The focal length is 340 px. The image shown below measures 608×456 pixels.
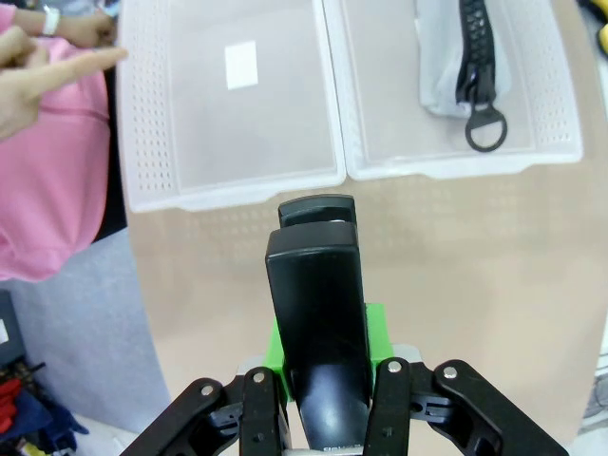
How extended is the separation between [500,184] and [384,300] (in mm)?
174

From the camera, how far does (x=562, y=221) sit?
11.94 inches

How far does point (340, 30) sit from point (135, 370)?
6.159 feet

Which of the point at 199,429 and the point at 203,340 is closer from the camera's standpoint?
the point at 199,429

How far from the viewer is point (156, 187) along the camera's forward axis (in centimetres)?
34.4

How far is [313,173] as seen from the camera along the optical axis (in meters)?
0.348

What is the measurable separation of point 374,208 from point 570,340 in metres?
0.299

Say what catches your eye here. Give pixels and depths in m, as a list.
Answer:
- black stapler [316,313]: 0.104 m

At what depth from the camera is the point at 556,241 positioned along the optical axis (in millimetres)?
308

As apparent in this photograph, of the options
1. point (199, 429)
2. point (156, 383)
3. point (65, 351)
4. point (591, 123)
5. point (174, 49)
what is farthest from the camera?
point (65, 351)

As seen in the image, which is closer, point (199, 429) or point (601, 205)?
point (199, 429)

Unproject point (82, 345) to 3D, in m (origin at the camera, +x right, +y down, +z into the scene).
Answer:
(-1.332, 0.671, 1.683)

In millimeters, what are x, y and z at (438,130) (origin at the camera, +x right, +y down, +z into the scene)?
(134, -103, 317)

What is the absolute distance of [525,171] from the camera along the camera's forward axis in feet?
1.003

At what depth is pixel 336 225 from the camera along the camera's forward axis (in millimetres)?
108

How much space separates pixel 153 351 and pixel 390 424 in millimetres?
1760

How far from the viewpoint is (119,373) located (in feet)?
5.392

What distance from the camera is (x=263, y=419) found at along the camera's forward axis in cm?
8.4
